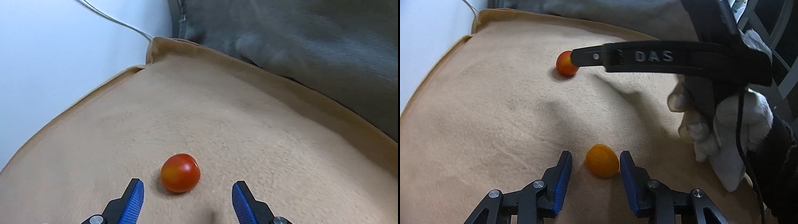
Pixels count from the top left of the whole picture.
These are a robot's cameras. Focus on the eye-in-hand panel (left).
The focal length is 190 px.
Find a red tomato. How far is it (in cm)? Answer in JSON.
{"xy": [181, 173], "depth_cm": 14.3}
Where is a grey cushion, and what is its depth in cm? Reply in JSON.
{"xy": [308, 3], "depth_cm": 11.8}
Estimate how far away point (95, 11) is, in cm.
21.7
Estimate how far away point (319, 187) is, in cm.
12.6
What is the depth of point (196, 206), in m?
0.14
